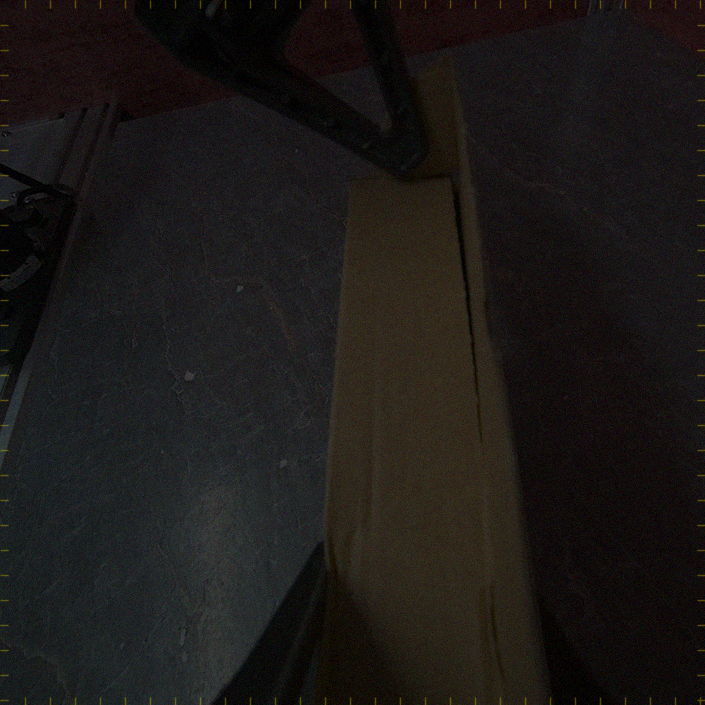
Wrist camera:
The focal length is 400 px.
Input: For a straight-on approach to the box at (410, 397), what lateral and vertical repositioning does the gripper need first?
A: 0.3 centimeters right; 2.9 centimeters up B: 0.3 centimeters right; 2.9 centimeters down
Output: A: 0.3 centimeters right; 2.9 centimeters up
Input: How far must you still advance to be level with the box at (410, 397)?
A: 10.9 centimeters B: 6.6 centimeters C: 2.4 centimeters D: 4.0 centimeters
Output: C: 2.4 centimeters
